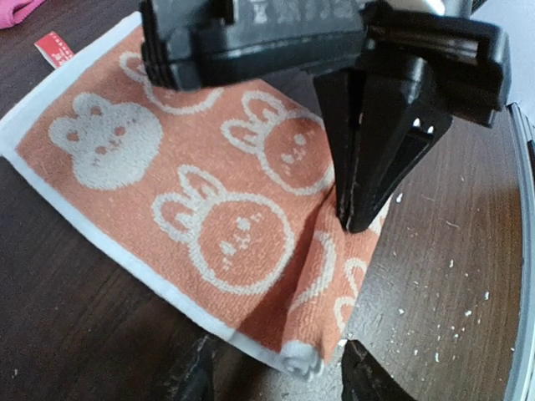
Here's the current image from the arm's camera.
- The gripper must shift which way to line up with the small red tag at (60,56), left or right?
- left
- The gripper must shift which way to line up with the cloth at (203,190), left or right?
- left
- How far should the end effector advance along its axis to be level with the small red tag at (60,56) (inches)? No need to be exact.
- 4 inches
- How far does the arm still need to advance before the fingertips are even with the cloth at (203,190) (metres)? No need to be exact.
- 0.06 metres
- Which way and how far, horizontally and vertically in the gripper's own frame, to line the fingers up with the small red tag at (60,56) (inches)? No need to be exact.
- left 5 inches; up 5 inches
